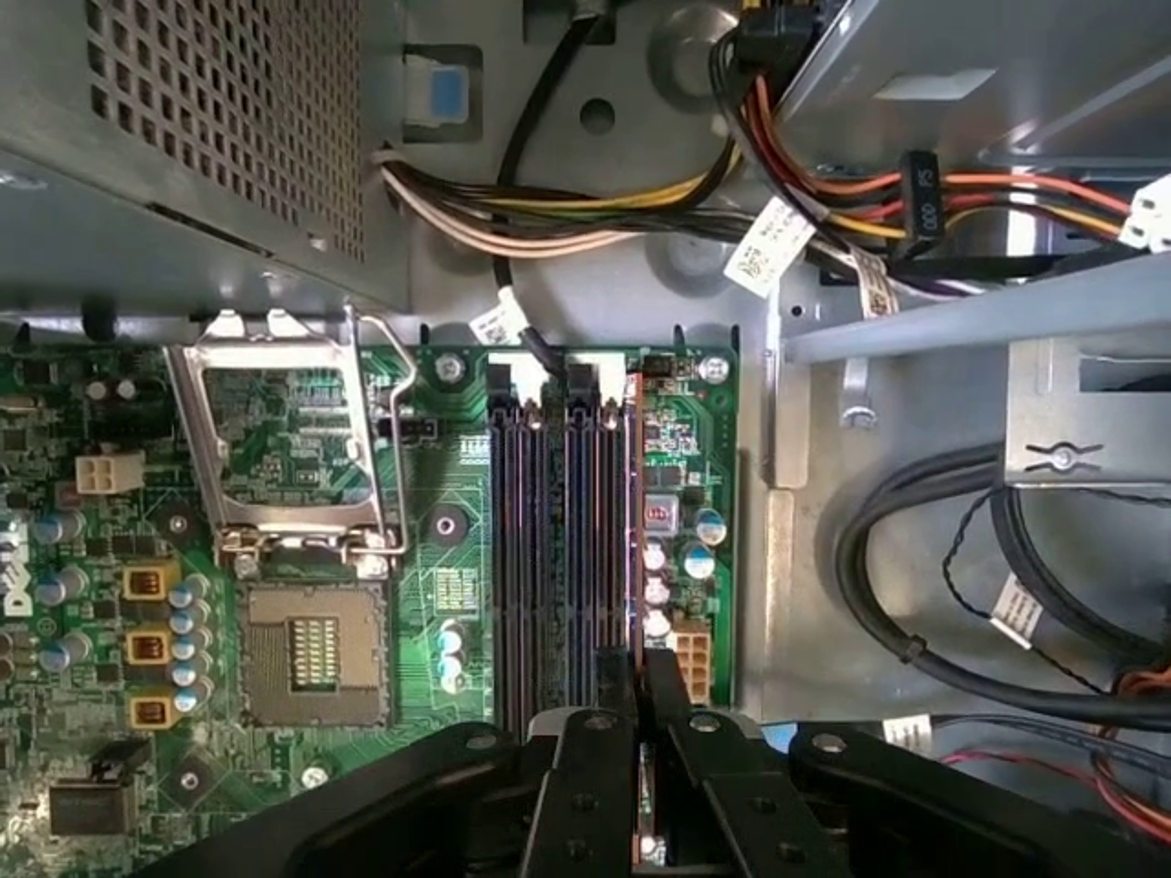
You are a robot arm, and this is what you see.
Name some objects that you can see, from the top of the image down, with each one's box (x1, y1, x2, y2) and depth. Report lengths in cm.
1. black power connector: [734, 5, 822, 73], 13.3 cm
2. black cable: [492, 16, 600, 379], 19.8 cm
3. multicolored wire bundle: [375, 18, 1129, 273], 18.9 cm
4. metal CPU socket bracket: [165, 307, 417, 578], 19.4 cm
5. green computer motherboard: [0, 346, 737, 878], 19.6 cm
6. black RAM slot: [489, 375, 549, 737], 19.4 cm
7. black cable: [869, 441, 1003, 498], 20.2 cm
8. black cable: [834, 470, 1171, 732], 21.2 cm
9. black cable: [990, 488, 1166, 666], 18.6 cm

